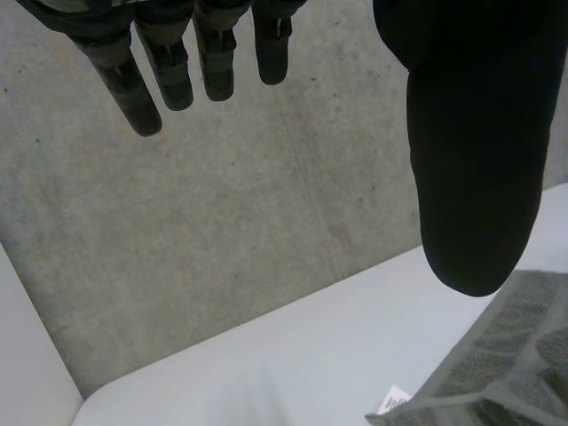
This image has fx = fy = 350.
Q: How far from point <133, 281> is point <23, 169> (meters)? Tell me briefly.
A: That's roughly 0.275 meters.
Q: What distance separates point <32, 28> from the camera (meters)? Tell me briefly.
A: It's 0.586 meters away.
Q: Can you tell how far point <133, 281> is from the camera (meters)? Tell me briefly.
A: About 0.670 meters.
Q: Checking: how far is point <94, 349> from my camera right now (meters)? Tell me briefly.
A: 0.668 meters from the camera.
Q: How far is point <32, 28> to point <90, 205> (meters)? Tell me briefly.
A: approx 0.310 meters
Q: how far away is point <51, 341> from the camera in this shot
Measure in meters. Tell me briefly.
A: It's 0.644 meters away.
